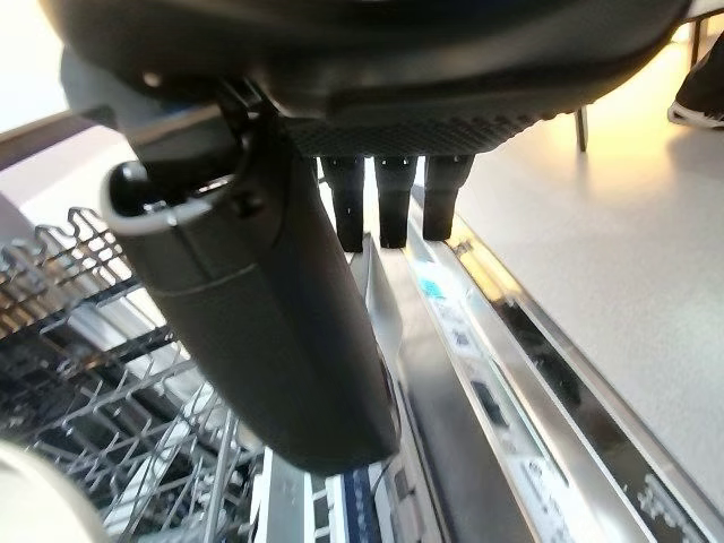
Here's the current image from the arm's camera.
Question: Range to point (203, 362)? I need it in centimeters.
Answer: 7.4

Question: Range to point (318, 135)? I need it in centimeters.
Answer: 7.1

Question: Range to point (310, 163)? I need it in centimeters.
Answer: 7.1

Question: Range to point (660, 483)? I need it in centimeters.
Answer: 13.1

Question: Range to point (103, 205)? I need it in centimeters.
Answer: 5.9

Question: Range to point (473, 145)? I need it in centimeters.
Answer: 7.8

